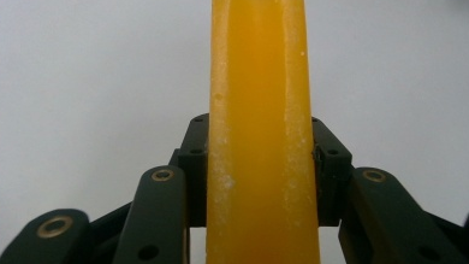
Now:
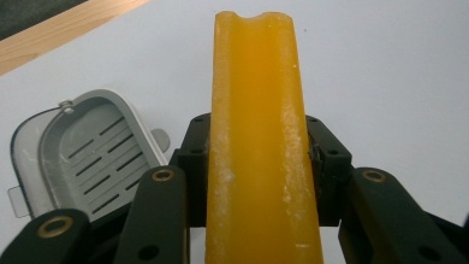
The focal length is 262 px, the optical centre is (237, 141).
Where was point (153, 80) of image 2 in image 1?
out of view
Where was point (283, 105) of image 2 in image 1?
moved
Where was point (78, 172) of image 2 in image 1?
out of view
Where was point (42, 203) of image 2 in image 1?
out of view
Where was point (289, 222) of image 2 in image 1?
moved
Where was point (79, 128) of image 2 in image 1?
out of view
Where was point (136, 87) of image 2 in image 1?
out of view
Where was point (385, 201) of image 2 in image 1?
on the gripper
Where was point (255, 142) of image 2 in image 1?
moved
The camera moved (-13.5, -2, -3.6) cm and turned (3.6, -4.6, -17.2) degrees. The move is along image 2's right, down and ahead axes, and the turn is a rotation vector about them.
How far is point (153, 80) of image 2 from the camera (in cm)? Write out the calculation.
In image 1: out of view, so can't triangulate
Depth ≈ 25.4 cm
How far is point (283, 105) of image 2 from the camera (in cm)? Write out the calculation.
In image 1: it moved, so can't triangulate
Depth ≈ 8.8 cm
